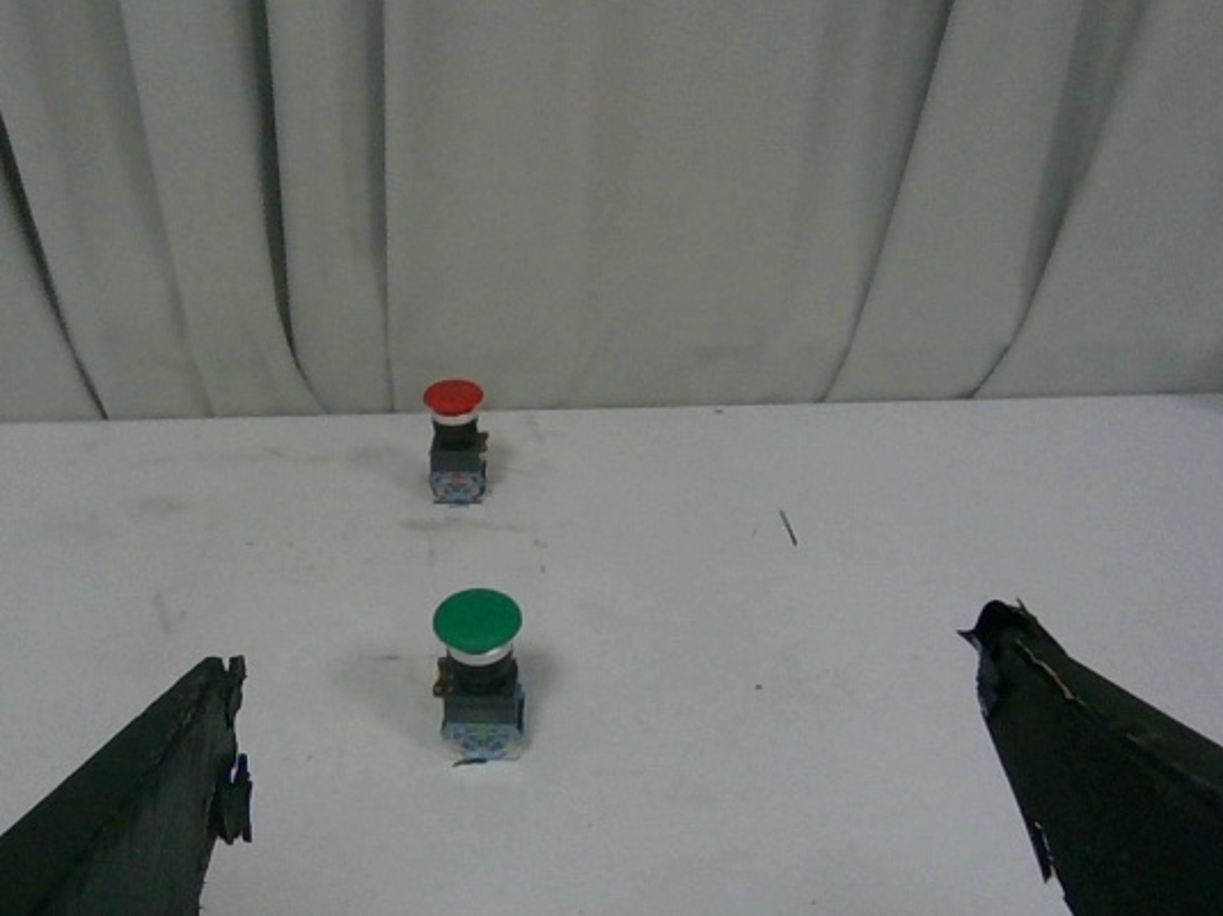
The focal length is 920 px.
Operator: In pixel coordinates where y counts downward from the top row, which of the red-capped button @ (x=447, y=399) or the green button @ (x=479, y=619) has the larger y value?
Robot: The green button.
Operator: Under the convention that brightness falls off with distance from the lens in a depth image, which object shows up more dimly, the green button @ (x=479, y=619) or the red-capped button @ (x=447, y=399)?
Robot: The red-capped button.
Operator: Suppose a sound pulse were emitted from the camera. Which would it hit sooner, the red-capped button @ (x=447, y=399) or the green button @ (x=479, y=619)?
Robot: The green button.
